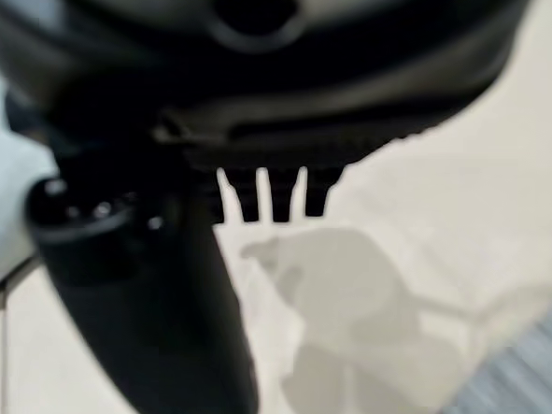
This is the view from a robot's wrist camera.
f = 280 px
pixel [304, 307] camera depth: 21 cm
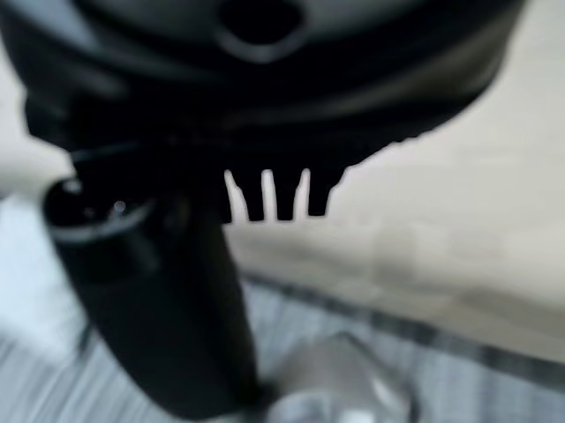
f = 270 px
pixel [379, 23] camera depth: 4 cm
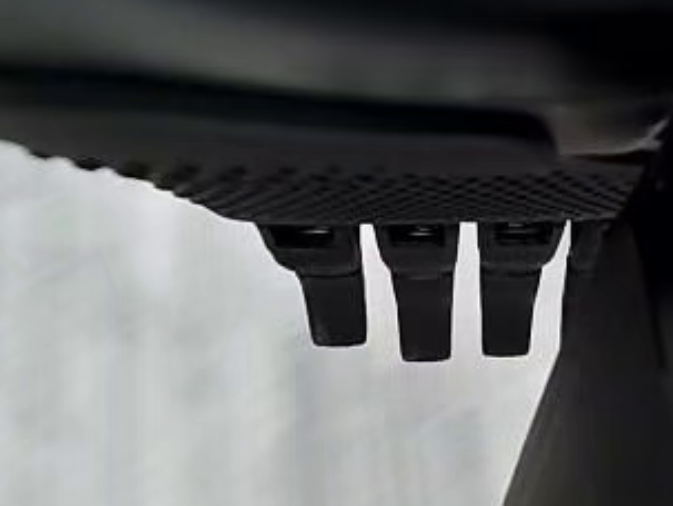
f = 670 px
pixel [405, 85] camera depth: 6 cm
